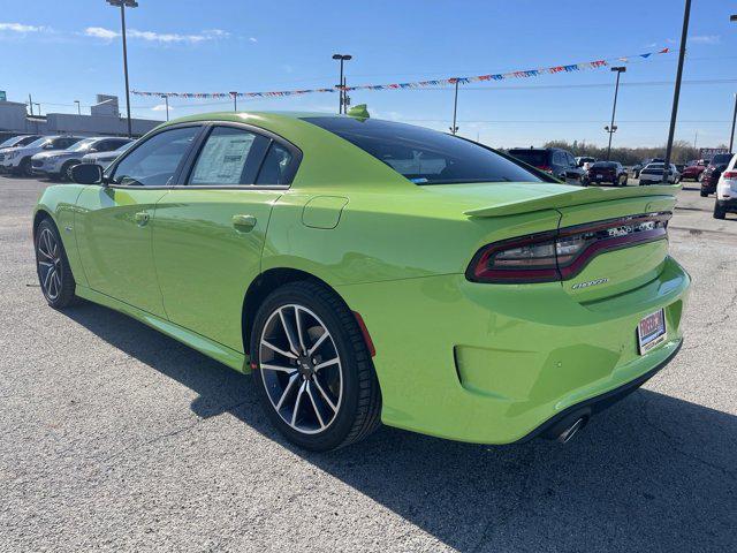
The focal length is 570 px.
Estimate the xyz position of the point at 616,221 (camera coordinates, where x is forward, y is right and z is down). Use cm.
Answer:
(224, 98, -22)

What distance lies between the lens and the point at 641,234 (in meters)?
2.40

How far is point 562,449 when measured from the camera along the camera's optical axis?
2.70 meters

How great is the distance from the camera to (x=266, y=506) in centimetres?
222

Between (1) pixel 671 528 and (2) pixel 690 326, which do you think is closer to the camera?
(1) pixel 671 528

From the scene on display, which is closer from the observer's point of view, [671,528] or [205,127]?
[671,528]

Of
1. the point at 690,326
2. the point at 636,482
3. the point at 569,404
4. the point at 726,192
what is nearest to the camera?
the point at 569,404

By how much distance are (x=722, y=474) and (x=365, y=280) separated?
6.05ft

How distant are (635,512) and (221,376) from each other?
91.8 inches

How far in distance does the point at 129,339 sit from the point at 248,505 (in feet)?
7.48

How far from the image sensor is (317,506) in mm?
2229

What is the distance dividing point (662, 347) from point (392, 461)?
4.31 feet

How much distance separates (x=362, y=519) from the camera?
7.09ft

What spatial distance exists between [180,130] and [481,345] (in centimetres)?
250

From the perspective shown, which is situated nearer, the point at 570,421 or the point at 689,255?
the point at 570,421

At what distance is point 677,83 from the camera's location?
16781 millimetres

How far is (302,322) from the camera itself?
254 centimetres

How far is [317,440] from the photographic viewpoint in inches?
99.3

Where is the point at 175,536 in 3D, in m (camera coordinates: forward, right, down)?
(2.04, -0.70, 0.94)

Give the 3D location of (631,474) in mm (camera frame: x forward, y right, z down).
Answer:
(2496, 1160, 871)

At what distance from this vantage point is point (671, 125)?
17531 mm

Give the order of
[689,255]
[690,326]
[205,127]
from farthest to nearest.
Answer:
1. [689,255]
2. [690,326]
3. [205,127]

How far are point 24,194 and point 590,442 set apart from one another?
671 inches
